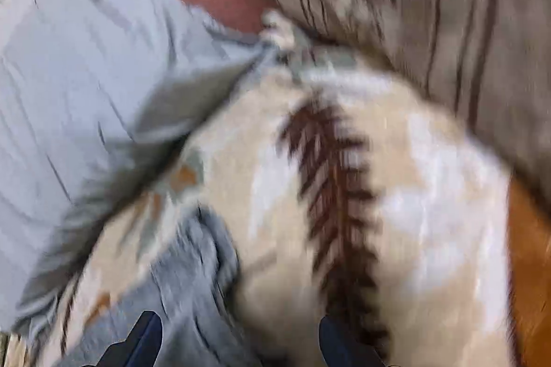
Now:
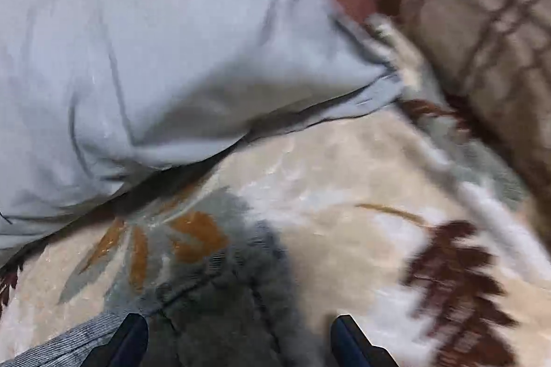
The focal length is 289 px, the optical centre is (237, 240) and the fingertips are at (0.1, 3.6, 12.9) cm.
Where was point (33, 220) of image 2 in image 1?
[92, 201]
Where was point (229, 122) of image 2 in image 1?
[181, 112]
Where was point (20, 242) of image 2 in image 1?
[87, 222]
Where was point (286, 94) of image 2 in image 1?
[202, 87]
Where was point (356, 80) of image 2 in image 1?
[244, 60]
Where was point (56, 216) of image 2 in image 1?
[106, 194]
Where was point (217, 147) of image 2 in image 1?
[183, 128]
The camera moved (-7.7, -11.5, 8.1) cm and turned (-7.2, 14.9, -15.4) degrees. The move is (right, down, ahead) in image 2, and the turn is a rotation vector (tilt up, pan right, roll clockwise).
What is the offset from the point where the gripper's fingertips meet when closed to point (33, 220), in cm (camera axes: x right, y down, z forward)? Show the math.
Match in image 1: (92, 201)
Lens distortion: too large to triangulate
Depth by eye ≈ 15.2 cm
Right of the camera ≈ -13.1 cm
Down from the camera ≈ -1.3 cm
From the fingertips = (right, down, depth) - fingertips = (-13.1, -1.3, 15.2) - (0.1, 3.6, 12.9) = (-13.2, -4.9, 2.3) cm
Between the fingers? no
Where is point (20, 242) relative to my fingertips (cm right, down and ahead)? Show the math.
Match in image 1: (87, 222)
Lens distortion: too large to triangulate
Depth by eye ≈ 16.7 cm
Right of the camera ≈ -15.8 cm
Down from the camera ≈ 0.2 cm
From the fingertips = (right, down, depth) - fingertips = (-15.8, 0.2, 16.7) - (0.1, 3.6, 12.9) = (-15.9, -3.4, 3.8) cm
Between the fingers? no
